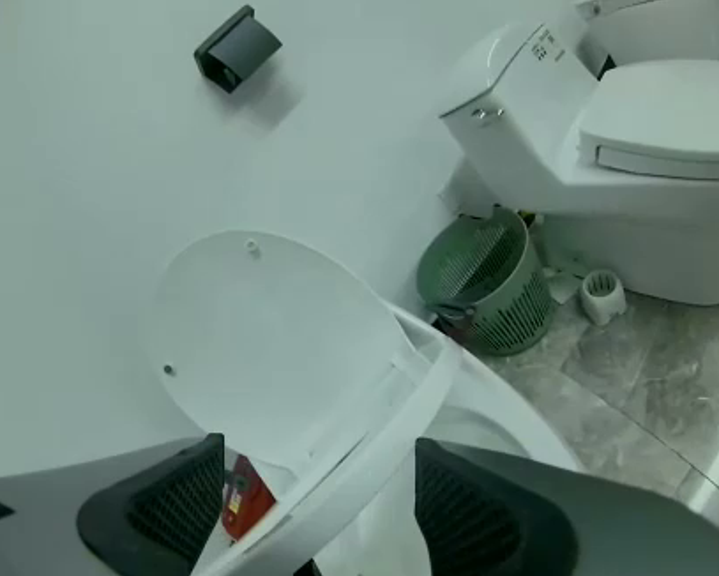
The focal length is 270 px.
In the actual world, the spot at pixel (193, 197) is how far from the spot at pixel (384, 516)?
32.5 inches
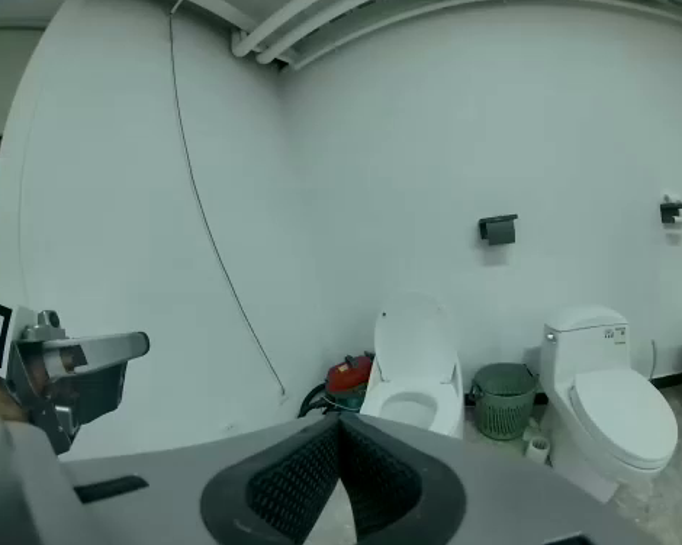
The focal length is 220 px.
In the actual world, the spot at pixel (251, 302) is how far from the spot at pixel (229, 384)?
16.2 inches
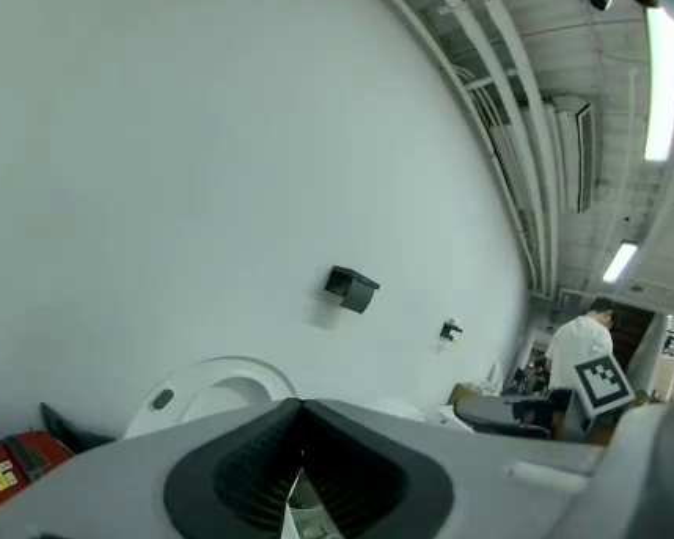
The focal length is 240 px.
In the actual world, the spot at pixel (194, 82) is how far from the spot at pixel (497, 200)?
100.3 inches
